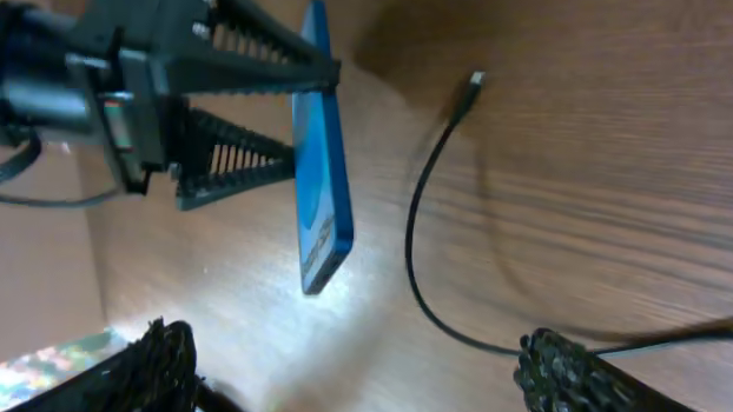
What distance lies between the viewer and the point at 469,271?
0.250 m

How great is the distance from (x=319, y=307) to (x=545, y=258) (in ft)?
0.685

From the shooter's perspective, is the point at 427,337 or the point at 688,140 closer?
the point at 688,140

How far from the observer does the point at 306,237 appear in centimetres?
20.0

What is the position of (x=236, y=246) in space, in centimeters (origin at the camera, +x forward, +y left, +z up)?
(42.9, 14.6, -4.6)

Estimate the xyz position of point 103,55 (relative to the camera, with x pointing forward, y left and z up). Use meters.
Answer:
(0.134, 0.094, 0.054)

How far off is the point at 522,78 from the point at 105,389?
22.0 cm

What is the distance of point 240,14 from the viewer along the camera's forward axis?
0.552 feet

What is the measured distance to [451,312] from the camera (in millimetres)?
264

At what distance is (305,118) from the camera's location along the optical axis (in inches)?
8.50

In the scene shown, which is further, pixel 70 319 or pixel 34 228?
pixel 70 319

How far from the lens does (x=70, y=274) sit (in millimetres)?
771

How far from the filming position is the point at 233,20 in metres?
0.170

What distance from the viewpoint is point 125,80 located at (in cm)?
14.0

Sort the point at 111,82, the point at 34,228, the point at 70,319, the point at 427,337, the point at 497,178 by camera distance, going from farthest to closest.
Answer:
the point at 70,319, the point at 34,228, the point at 427,337, the point at 497,178, the point at 111,82

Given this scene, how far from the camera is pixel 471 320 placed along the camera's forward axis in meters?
0.256

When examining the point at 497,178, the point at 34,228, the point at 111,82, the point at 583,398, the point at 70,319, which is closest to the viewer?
the point at 583,398

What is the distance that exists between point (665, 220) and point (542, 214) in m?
0.055

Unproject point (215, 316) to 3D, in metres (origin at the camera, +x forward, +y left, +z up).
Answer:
(0.492, 0.196, -0.142)

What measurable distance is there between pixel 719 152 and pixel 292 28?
28.8cm

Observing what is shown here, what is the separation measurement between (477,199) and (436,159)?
0.120 feet

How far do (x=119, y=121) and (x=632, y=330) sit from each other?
262mm

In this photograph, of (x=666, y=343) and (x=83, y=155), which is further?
(x=83, y=155)
